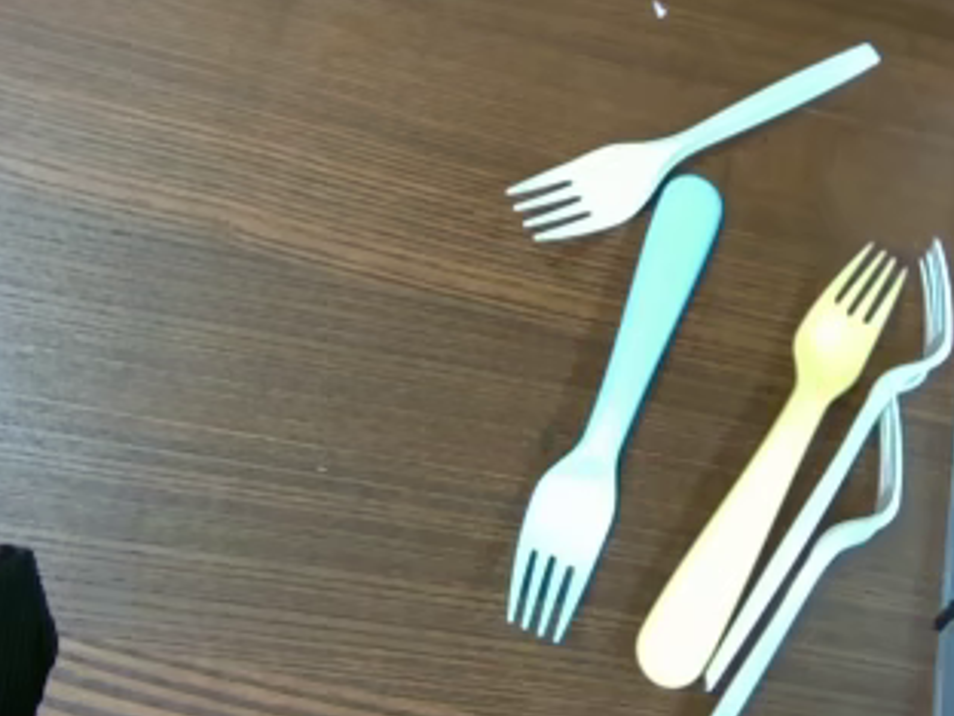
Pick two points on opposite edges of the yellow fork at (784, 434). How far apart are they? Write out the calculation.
Real size ≈ 16.5 cm
Edges: (655, 682), (881, 251)
Size in pixels = √((881 - 655)² + (682 - 251)²) = 487 px
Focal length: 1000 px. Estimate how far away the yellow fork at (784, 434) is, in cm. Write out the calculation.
Depth = focal length × real size / size in pixels = 1000 × 16.5 / 487 = 33.9 cm
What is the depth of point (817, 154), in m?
0.361
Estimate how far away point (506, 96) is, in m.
0.346
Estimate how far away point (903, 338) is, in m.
0.344
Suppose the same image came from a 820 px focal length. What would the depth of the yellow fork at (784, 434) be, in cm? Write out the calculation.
Depth = focal length × real size / size in pixels = 820 × 16.5 / 487 = 27.8 cm
